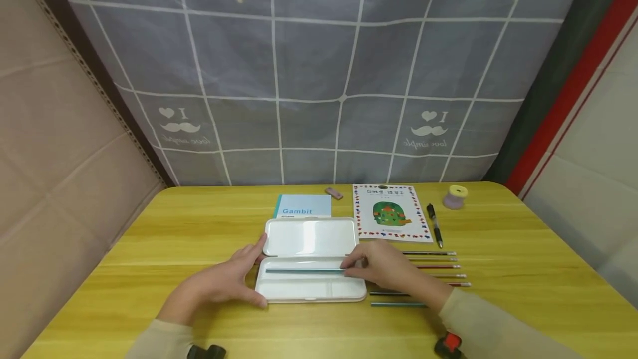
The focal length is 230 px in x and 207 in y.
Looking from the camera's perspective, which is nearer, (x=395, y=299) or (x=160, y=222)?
(x=395, y=299)

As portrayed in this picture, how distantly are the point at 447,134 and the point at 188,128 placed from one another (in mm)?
648

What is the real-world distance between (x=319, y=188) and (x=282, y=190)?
10.8cm

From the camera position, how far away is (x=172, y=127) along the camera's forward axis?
0.565m

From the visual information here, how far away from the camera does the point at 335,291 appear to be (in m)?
0.423

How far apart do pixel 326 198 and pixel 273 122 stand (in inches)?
10.20

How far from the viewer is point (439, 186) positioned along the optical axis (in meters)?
0.661

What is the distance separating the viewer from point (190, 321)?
12.99 inches

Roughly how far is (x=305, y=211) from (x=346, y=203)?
0.107 metres

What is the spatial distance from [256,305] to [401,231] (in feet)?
1.115

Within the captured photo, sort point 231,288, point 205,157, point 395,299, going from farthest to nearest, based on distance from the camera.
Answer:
point 205,157 > point 395,299 > point 231,288

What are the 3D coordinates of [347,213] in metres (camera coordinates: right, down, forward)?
(0.069, 0.097, 0.579)

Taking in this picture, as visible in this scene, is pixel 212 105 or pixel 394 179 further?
pixel 394 179

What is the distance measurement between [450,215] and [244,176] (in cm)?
56.2

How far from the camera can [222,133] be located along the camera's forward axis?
0.588 metres

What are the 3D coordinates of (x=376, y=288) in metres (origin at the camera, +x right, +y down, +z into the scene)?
(0.102, 0.221, 0.421)

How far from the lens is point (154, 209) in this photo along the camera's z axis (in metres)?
0.609

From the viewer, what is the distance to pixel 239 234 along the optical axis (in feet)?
1.763

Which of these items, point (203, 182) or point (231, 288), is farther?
point (203, 182)

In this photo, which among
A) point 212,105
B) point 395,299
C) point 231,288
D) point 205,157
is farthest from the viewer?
point 205,157

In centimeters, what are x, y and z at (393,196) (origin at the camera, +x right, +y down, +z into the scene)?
(19.5, 5.4, 61.9)

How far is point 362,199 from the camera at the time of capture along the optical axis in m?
0.616

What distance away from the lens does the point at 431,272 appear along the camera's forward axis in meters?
0.443
